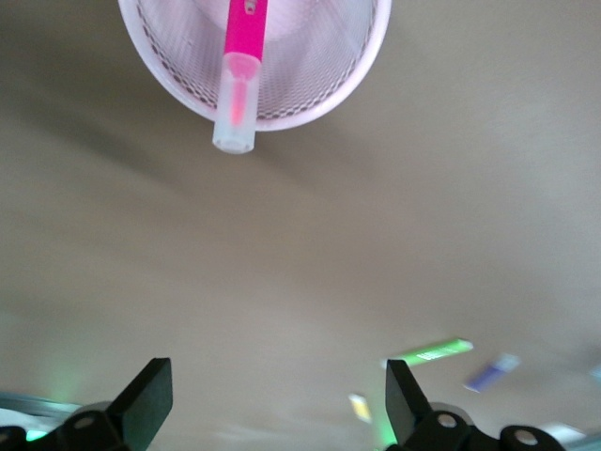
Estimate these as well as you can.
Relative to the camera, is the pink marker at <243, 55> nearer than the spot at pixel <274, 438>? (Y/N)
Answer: Y.
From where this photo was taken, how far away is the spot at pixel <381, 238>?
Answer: Approx. 35.9 centimeters.
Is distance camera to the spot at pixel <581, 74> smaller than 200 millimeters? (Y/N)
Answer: N.
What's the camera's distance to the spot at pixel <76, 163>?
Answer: Approx. 25.4 centimeters.
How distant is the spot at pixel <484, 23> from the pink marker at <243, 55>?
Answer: Approx. 16.9 centimeters.
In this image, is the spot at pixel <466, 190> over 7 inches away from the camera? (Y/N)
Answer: Y.
